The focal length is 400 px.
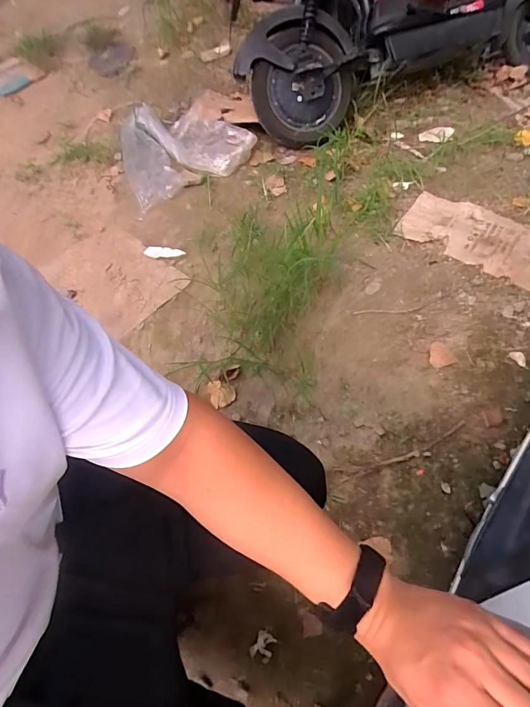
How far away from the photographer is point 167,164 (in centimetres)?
132.3

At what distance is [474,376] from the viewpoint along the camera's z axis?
0.931 meters

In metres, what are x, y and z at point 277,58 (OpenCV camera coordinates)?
(0.037, -0.840, 1.136)

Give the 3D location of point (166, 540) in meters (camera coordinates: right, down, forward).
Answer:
(-0.110, 0.207, 0.443)

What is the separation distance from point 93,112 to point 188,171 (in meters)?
0.485

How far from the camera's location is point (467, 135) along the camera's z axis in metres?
1.308

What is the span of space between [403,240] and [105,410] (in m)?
1.030

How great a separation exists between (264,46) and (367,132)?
400 millimetres

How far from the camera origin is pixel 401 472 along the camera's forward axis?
0.834 metres

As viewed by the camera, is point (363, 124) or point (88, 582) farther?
point (363, 124)

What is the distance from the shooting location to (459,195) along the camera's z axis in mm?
1188

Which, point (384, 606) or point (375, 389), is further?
point (375, 389)

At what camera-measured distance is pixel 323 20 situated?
111.0 cm

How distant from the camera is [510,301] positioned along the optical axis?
3.313 feet

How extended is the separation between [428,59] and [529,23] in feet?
1.095

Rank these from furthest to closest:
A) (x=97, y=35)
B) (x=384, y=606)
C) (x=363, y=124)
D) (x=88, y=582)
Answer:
(x=97, y=35) → (x=363, y=124) → (x=88, y=582) → (x=384, y=606)

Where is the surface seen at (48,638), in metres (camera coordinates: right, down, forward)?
(-0.212, 0.278, 0.390)

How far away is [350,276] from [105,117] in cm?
106.4

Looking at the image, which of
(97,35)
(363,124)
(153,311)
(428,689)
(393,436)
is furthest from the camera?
(97,35)

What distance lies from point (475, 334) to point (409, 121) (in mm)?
806

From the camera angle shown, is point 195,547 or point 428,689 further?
point 195,547

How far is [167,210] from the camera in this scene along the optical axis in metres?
1.271

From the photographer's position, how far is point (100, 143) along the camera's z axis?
143.1 centimetres
